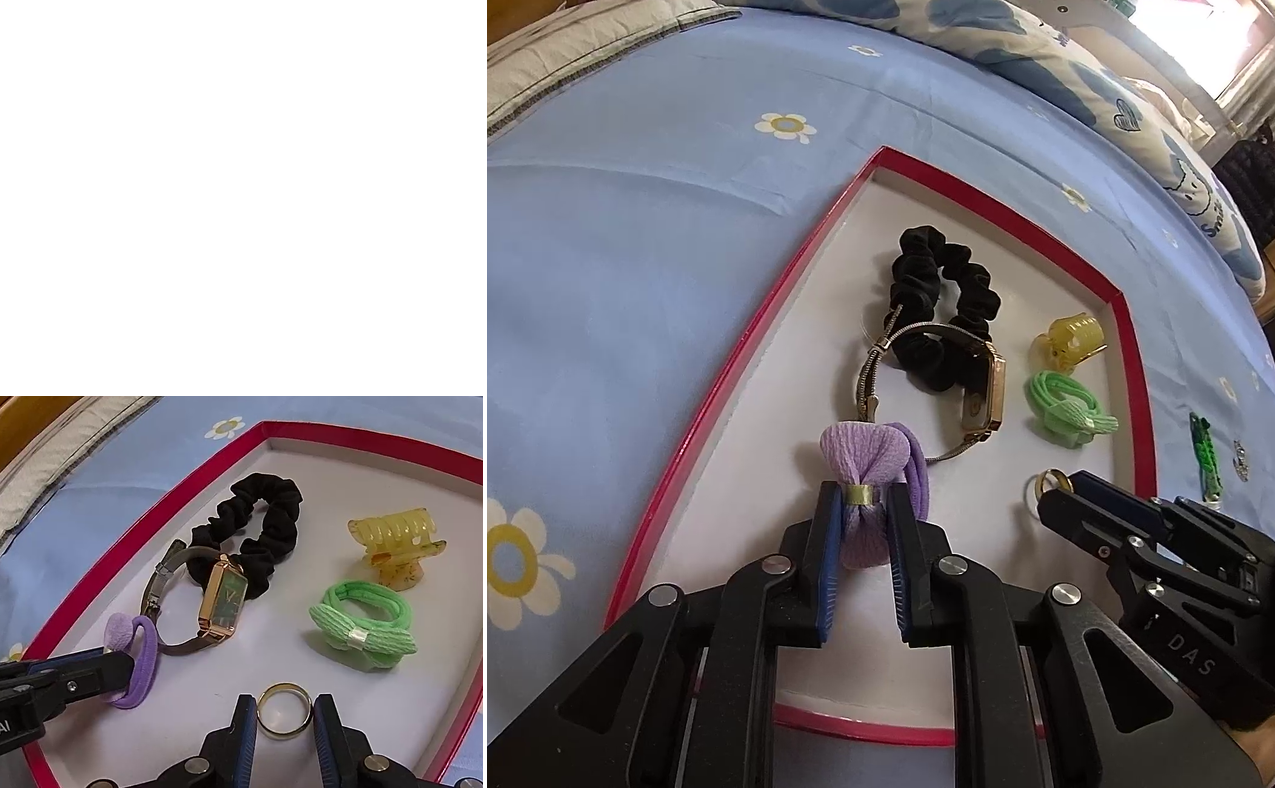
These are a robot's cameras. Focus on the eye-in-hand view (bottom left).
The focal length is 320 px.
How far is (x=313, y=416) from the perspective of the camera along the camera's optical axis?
26.2 centimetres

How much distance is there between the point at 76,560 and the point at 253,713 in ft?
0.762

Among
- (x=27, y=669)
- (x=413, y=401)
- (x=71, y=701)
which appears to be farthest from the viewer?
(x=413, y=401)

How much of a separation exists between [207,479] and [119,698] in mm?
163

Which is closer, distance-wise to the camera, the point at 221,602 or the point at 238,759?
the point at 238,759

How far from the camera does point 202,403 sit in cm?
38.7

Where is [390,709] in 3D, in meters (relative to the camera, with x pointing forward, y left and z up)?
(0.110, -0.058, -0.046)

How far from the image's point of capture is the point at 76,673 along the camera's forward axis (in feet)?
0.417

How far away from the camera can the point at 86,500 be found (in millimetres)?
340

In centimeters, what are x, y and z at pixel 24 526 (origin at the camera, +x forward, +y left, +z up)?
(40.7, 33.7, 10.8)

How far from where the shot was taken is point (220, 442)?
0.290 m

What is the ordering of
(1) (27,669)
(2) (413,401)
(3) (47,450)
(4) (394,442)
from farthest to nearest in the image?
(3) (47,450)
(2) (413,401)
(4) (394,442)
(1) (27,669)

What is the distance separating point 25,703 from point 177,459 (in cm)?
27.4

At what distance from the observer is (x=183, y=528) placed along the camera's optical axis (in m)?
0.227

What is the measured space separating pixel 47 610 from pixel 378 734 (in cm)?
25.8

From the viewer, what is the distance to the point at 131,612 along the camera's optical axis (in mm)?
194

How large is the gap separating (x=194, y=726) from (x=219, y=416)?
0.333 metres

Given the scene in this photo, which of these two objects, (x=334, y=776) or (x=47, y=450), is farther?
(x=47, y=450)

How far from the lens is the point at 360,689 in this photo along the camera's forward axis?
0.120 m

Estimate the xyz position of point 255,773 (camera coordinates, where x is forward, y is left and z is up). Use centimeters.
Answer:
(11.5, -0.4, -7.3)

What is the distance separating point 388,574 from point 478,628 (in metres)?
0.050

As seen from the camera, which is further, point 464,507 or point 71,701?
point 464,507

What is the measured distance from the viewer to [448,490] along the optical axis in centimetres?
16.3
